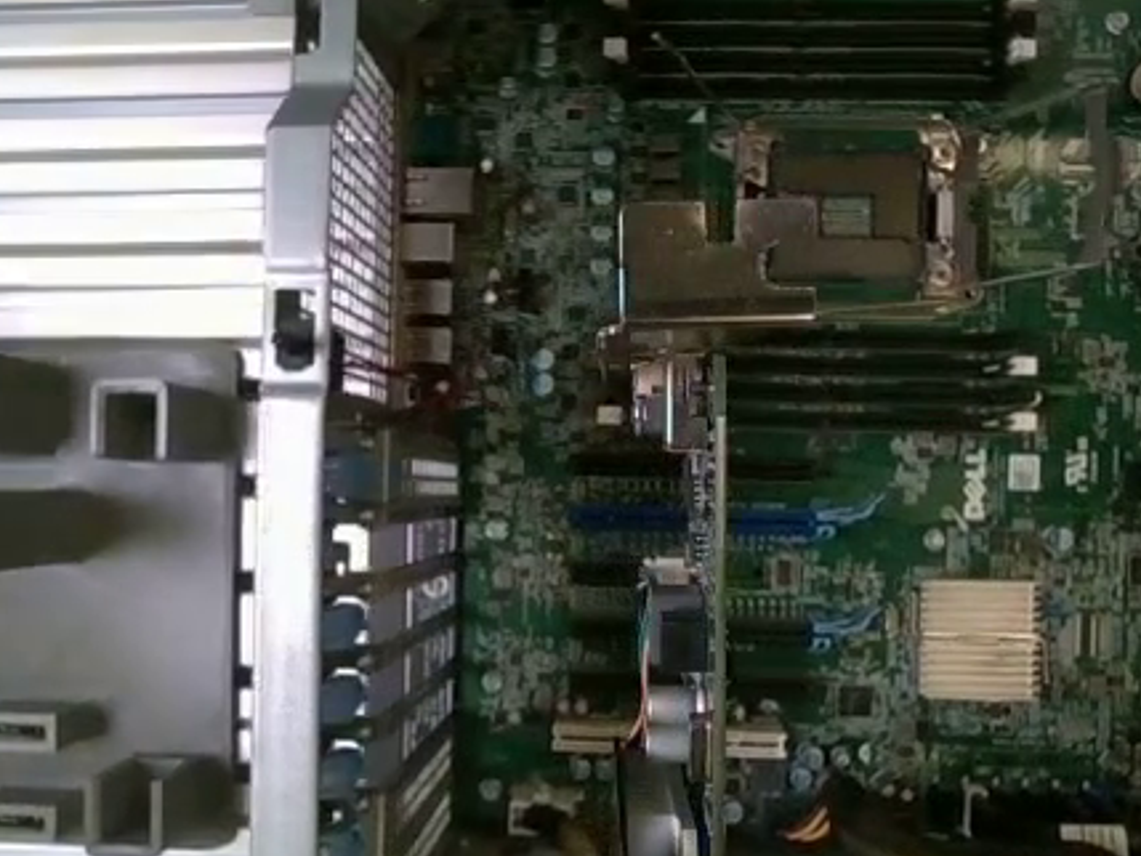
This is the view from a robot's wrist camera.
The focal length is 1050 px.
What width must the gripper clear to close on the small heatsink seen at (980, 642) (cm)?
4.5cm

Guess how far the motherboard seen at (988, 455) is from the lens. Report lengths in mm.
392mm

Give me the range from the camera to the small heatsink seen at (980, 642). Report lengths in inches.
15.3in

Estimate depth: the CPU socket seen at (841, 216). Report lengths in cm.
39.4cm

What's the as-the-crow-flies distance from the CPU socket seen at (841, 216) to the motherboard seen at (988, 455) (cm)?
10.5cm

